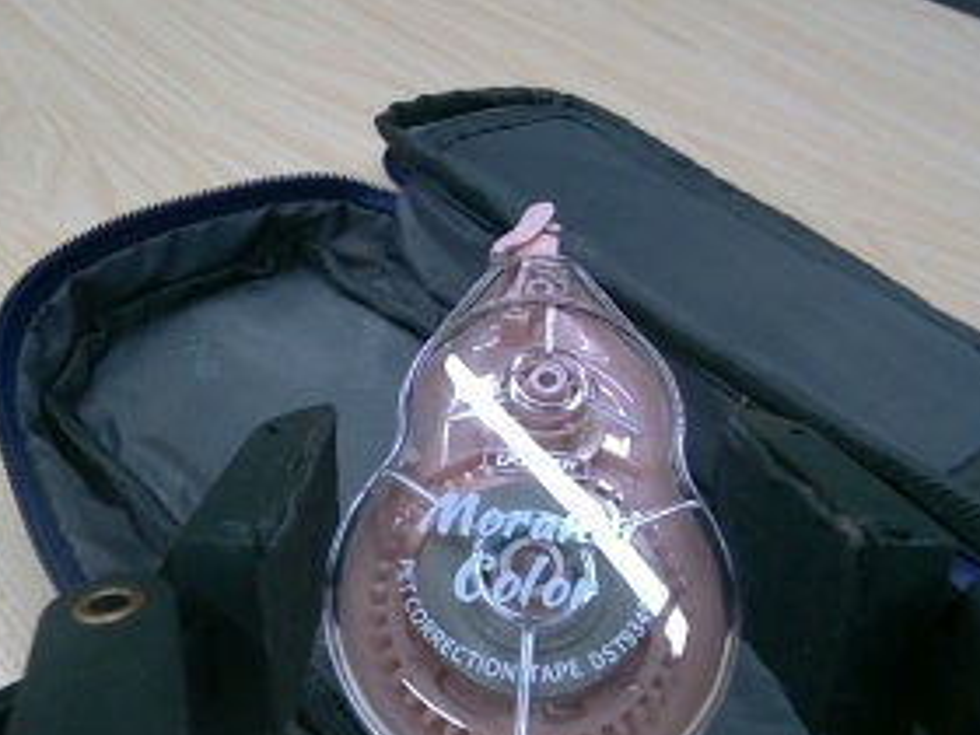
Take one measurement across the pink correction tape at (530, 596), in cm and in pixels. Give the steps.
Physical size: about 4.3 cm
Opposite edges: (332, 576), (684, 470)
Size in pixels = sqrt((684 - 332)^2 + (576 - 470)^2) = 368 px
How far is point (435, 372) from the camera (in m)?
0.097
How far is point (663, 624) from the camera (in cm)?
8.0
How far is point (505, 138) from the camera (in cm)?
24.5
